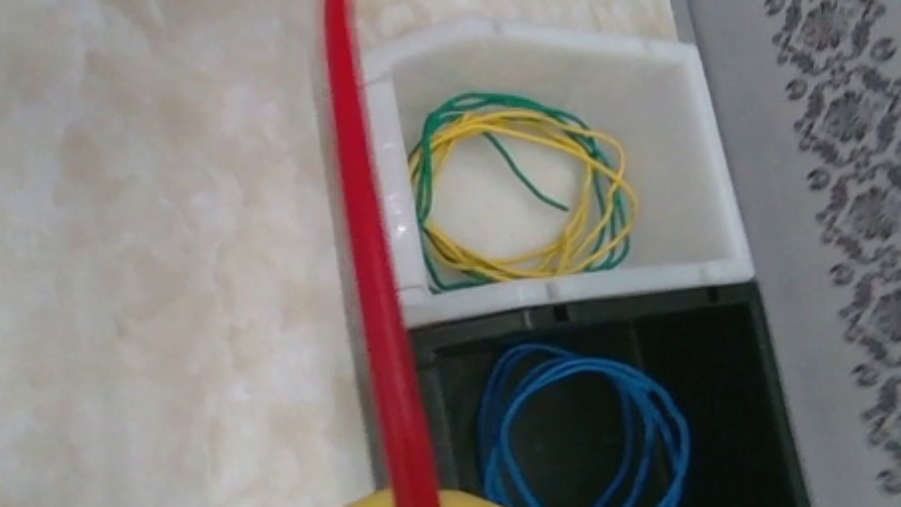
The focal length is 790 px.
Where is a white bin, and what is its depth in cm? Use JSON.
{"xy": [639, 88], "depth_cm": 40.5}
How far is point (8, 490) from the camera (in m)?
0.269
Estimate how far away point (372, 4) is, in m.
0.400
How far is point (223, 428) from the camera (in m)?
0.310
